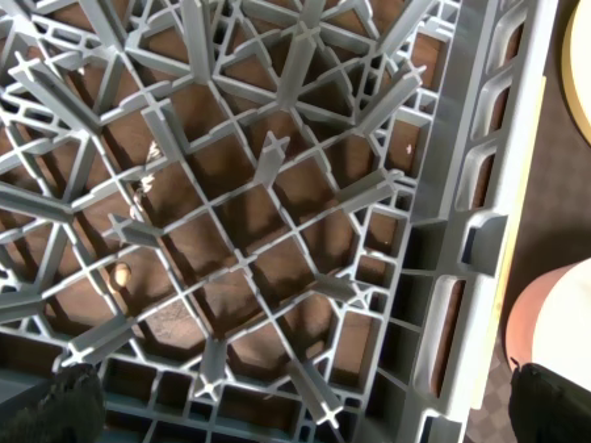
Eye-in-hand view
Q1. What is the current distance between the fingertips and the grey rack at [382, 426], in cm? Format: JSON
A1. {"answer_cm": 17.6}

